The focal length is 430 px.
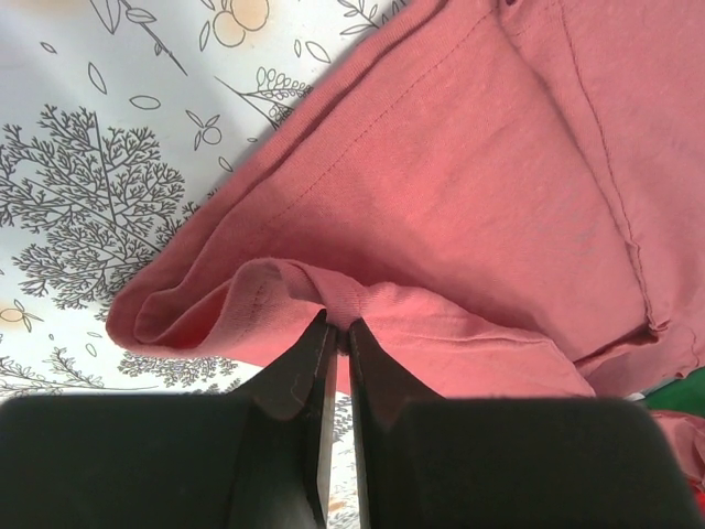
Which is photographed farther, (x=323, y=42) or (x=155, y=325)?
(x=155, y=325)

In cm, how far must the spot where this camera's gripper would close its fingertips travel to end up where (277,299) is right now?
3.1

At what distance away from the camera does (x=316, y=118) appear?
13.4 cm

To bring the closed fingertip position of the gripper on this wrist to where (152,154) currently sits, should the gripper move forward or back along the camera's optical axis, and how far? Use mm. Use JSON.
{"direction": "back", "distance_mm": 22}

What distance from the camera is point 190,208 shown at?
5.68 inches

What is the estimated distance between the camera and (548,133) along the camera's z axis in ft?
0.569

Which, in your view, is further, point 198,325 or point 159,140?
point 198,325

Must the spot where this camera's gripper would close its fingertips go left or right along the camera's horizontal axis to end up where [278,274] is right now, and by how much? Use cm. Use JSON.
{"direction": "left", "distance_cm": 2.2}

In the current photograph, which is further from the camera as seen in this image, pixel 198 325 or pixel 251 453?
pixel 198 325

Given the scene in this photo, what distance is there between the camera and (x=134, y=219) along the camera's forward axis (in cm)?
14.0

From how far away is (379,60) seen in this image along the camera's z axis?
0.128 metres

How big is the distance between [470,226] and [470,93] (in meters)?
0.067

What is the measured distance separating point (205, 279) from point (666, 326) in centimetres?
39.9

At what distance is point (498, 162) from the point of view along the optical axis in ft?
0.573

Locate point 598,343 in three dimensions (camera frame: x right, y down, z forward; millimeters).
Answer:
(221, 65, 371)

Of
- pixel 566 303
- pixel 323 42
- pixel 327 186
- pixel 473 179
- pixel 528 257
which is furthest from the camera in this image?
pixel 566 303

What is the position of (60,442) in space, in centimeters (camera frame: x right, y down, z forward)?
(-2.1, 1.3, 3.2)

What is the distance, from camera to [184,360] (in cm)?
20.0

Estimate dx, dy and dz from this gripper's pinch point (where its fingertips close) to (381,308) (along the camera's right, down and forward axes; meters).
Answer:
(0.018, -0.001, 0.037)

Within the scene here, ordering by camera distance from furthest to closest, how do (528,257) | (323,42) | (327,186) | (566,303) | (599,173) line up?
(566,303) → (528,257) → (599,173) → (327,186) → (323,42)

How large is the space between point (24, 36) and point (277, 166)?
0.229 feet

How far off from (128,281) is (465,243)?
0.479ft

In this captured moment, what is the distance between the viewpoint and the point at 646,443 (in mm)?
31

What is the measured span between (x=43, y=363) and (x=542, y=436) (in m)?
0.195

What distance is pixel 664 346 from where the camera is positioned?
0.432 metres

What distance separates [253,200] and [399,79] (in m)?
0.060

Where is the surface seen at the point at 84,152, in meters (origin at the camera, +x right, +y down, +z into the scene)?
(-0.073, -0.032, 0.120)
